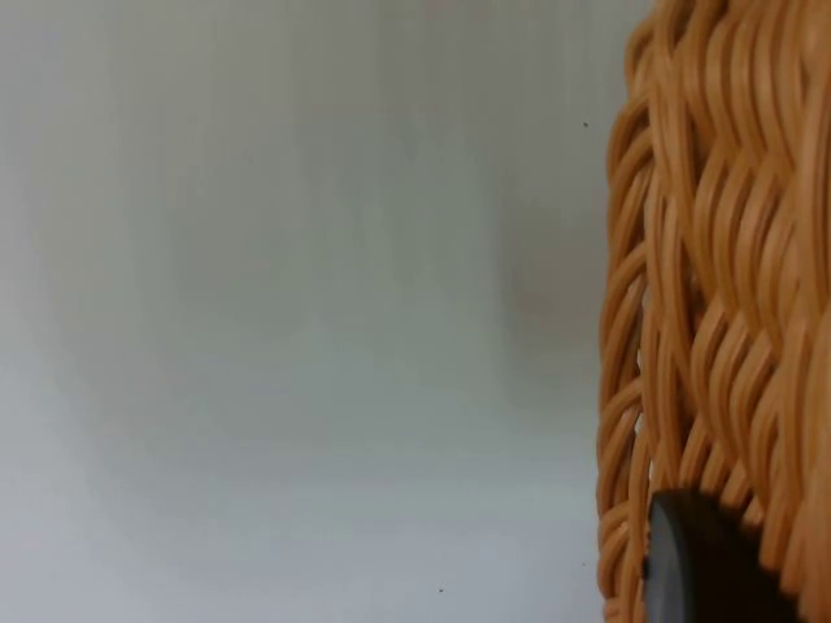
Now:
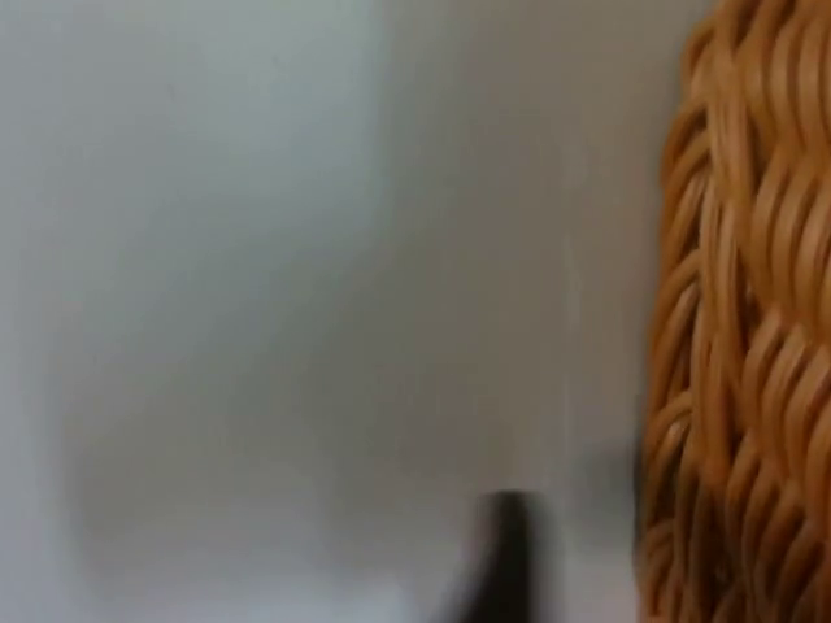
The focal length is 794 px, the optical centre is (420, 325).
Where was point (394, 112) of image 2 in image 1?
out of view
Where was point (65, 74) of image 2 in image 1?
out of view
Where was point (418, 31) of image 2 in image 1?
out of view
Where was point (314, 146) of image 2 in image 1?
out of view
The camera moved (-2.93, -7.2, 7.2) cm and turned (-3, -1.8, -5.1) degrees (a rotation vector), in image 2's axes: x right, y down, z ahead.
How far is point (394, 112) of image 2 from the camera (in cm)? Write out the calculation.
In image 1: out of view, so can't triangulate
Depth by eye ≈ 11.1 cm
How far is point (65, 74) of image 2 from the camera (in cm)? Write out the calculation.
In image 1: out of view, so can't triangulate
Depth by eye ≈ 9.2 cm
